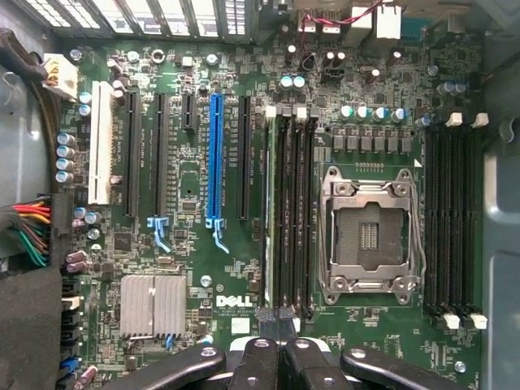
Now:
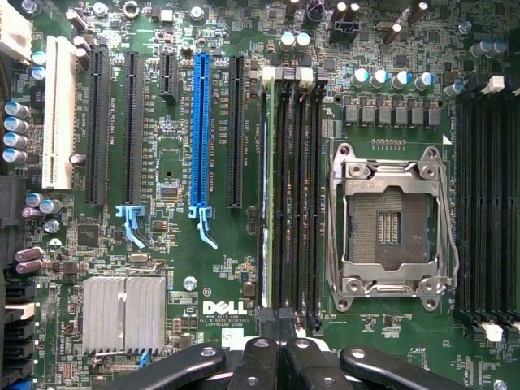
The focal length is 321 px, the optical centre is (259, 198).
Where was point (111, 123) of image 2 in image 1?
[141, 150]
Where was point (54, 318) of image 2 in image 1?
[95, 308]
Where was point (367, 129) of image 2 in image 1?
[352, 155]
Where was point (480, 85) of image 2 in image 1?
[442, 120]
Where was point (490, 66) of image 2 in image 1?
[454, 101]
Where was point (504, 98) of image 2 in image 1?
[463, 130]
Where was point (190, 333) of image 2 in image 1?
[206, 322]
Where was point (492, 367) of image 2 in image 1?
[454, 351]
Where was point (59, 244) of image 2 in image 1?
[99, 248]
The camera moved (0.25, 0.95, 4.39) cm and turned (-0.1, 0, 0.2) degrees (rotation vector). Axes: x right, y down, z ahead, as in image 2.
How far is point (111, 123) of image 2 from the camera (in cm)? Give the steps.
Same point in image 1: (141, 150)
Lens distortion: small
Without the rotation = (141, 150) rotated by (0.1, 0, -0.2) degrees = (141, 150)
Disparity in x = 141 − 111 = 30 px
Pixels from centre = 141 − 259 = -118 px
Depth = (focal length × move right − pixels from centre × move ahead) ÷ disparity = (321 × 0.25 − (-118) × 4.39) ÷ 30 = (80.25 − (-518.02)) ÷ 30 = 598.27 ÷ 30 = 19.9 cm
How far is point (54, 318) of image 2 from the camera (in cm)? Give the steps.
Same point in image 1: (95, 308)
Lens distortion: small
Without the rotation = (95, 308) rotated by (0.1, 0, -0.2) degrees = (95, 308)
Disparity in x = 95 − 54 = 41 px
Pixels from centre = 95 − 259 = -164 px
Depth = (focal length × move right − pixels from centre × move ahead) ÷ disparity = (321 × 0.25 − (-164) × 4.39) ÷ 41 = (80.25 − (-719.96)) ÷ 41 = 800.21 ÷ 41 = 19.5 cm
